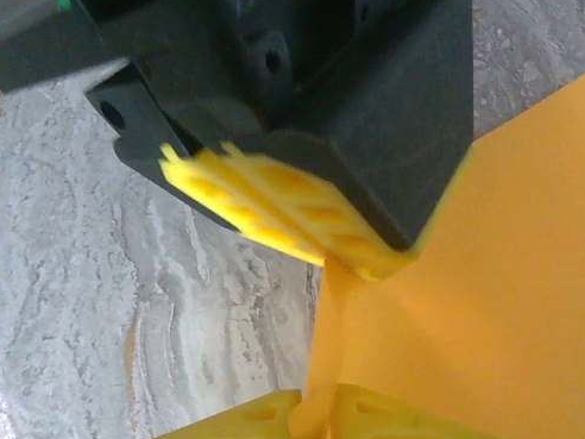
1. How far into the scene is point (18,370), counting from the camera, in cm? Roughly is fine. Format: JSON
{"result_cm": 14}
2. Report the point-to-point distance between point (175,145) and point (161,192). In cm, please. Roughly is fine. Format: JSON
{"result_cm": 7}
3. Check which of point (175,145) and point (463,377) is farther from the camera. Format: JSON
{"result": "point (463,377)"}
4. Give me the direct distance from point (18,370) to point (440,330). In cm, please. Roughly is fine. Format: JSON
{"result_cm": 12}
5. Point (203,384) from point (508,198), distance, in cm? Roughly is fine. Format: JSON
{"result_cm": 12}
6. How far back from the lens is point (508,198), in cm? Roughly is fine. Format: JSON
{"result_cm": 16}
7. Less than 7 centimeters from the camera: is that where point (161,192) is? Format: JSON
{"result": false}
